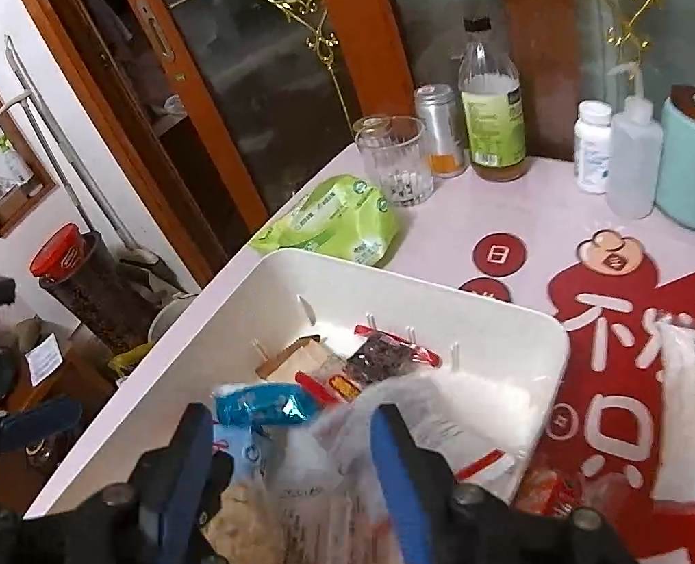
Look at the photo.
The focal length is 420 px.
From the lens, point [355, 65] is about 21.6 in away.
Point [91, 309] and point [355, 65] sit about 43.0 in from each other.
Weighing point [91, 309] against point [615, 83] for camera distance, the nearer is point [615, 83].
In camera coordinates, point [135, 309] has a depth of 50.3 in.
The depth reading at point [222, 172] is 37.1 in.
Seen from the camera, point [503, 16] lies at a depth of 16.4 in.
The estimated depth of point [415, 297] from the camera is 11.5 in.
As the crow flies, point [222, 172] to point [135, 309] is 25.2 in.
